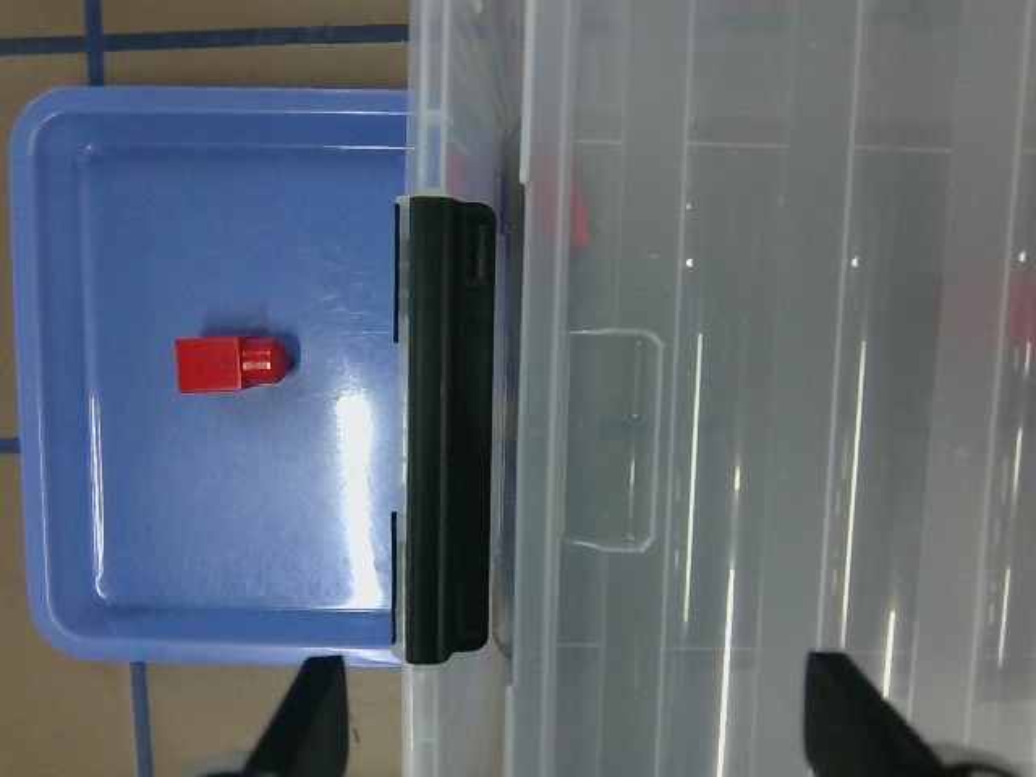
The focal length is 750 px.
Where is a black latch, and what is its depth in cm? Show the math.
Position in the image: (447, 235)
Edge pixels: (445, 198), (445, 659)
Size in the image = 659 - 198 = 461 px
Physical size: about 17.7 cm
Depth = focal length * physical size / size in the image = 750 * 17.7 / 461 = 28.8 cm
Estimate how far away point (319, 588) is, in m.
0.467
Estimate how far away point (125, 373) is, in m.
0.457
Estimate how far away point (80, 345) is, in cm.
45.4
